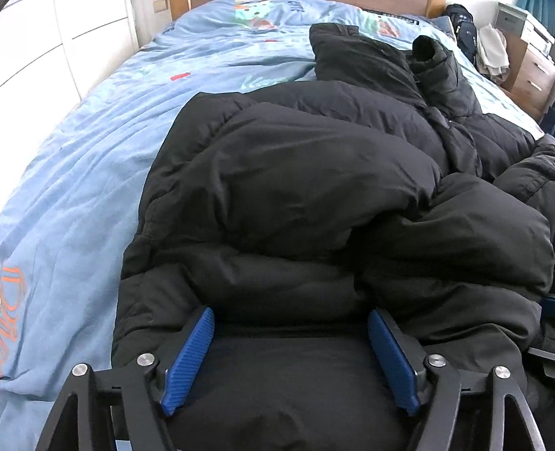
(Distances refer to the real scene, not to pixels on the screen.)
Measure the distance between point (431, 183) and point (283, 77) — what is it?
334 millimetres

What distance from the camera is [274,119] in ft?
0.42

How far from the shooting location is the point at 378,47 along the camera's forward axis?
24.6cm

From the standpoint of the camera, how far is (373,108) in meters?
0.19

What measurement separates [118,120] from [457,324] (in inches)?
18.07

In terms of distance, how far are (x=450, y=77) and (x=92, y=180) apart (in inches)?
18.75

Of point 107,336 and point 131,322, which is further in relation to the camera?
point 107,336

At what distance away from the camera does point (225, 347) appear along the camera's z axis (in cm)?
9.8

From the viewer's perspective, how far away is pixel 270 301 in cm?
10.4

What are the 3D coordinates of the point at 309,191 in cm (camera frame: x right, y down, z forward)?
(1.3, -1.4, 10.4)

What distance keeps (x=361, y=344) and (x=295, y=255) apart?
0.05 meters

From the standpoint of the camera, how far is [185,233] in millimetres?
117

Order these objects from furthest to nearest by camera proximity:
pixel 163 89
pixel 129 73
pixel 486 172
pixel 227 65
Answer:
pixel 129 73, pixel 227 65, pixel 163 89, pixel 486 172

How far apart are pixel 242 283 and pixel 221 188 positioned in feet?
0.14

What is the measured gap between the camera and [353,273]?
4.23 inches

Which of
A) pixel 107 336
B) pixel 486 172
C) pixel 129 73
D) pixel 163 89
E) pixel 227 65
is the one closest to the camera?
pixel 107 336

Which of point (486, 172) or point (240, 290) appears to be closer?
point (240, 290)

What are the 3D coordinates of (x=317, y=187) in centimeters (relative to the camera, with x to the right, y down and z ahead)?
(1.7, -1.6, 10.4)

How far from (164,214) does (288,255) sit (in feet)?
0.21

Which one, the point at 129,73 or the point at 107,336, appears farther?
the point at 129,73

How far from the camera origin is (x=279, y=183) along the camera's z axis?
0.11 meters

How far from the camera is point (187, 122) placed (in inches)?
5.76

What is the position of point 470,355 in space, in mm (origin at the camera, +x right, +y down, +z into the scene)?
(72, 48, 63)
